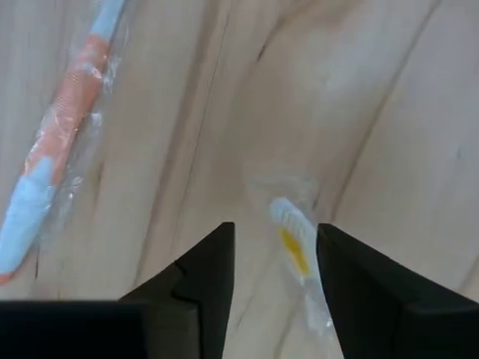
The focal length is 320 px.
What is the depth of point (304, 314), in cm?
14.3
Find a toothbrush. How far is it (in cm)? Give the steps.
Pixel: (80, 88)
Edge pixels: (39, 134), (70, 147)
Size in the image = √((70 - 39)² + (147 - 134)²) = 34 px
Actual size ≈ 1.4 cm
Depth = focal length · actual size / size in the image = 320 · 1.4 / 34 = 13.2 cm
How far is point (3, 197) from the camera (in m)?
0.140
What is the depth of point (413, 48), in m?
0.116
